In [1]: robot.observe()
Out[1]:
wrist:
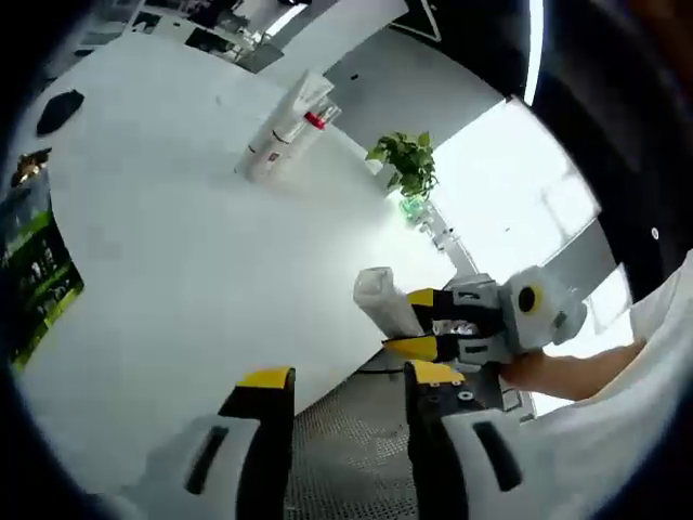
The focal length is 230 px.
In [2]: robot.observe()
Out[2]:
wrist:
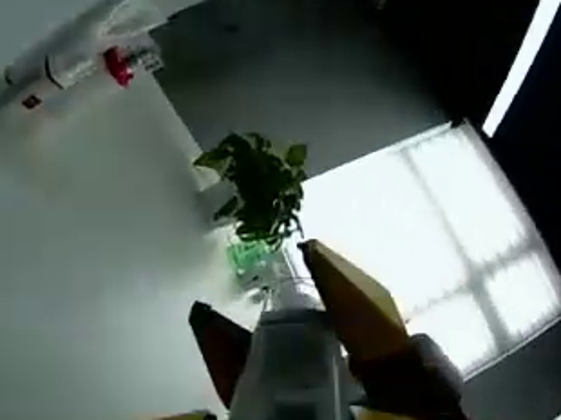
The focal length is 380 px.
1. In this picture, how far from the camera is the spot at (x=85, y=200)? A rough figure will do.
approximately 432 millimeters
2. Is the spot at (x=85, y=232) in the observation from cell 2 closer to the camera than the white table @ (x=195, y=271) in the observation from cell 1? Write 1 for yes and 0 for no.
0
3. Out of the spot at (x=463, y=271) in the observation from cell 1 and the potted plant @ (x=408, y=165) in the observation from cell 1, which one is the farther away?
the spot at (x=463, y=271) in the observation from cell 1
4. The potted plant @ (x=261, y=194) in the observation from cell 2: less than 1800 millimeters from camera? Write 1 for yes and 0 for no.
1
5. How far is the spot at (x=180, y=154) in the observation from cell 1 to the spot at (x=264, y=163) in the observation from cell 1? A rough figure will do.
approximately 131 millimeters
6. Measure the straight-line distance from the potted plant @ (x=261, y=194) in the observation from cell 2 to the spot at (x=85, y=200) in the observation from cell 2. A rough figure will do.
approximately 741 millimeters
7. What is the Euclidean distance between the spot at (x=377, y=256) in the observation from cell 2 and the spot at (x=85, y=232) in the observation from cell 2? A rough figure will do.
approximately 2347 millimeters
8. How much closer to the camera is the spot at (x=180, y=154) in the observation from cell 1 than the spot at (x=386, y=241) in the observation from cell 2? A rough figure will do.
2360 millimeters
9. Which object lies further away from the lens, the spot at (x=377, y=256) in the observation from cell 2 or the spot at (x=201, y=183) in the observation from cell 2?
the spot at (x=377, y=256) in the observation from cell 2
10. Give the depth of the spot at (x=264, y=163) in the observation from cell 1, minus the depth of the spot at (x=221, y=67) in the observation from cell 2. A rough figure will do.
-2826 millimeters
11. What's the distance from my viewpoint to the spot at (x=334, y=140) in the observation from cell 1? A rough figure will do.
approximately 1007 millimeters
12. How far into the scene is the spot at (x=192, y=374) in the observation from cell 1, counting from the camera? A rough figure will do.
approximately 127 millimeters
